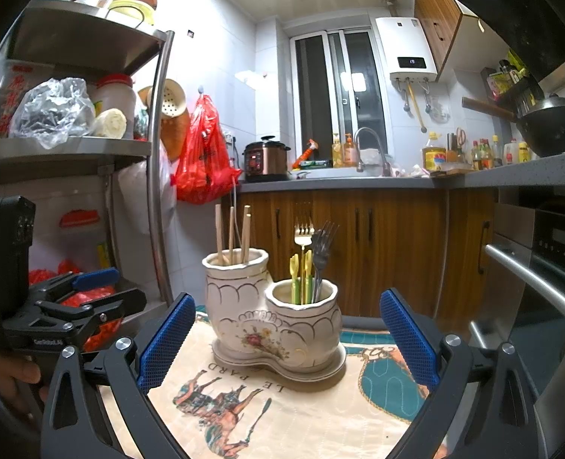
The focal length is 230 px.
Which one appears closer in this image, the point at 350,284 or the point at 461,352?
the point at 461,352

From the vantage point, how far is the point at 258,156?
1.299 m

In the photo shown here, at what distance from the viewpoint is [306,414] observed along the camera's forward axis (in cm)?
18.9

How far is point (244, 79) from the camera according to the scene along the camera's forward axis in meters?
1.456

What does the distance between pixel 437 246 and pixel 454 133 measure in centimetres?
89.7

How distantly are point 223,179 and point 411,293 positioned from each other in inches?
42.71

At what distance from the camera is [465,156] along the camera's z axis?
1007mm

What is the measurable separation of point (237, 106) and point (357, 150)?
910mm

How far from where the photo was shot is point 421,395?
0.178 m

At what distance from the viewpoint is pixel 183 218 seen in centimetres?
109.3

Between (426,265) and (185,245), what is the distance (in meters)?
1.186

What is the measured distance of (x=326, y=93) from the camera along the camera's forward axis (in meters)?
1.655

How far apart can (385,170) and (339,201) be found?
50.5 cm

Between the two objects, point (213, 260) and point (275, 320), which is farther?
point (213, 260)

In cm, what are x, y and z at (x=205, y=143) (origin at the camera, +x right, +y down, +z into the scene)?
(-38.0, -42.2, 103.2)

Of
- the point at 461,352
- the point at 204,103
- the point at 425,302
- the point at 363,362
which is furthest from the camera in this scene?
the point at 204,103

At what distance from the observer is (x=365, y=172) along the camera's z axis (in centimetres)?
135.2

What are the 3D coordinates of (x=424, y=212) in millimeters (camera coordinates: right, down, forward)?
(640, -76, 897)

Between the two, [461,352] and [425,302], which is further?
[425,302]

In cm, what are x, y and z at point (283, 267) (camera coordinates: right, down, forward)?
(0.5, 20.7, 124.4)

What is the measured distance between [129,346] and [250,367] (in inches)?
10.14

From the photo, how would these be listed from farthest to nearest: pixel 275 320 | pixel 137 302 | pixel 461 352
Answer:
pixel 275 320 > pixel 137 302 > pixel 461 352

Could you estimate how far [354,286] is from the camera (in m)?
1.094
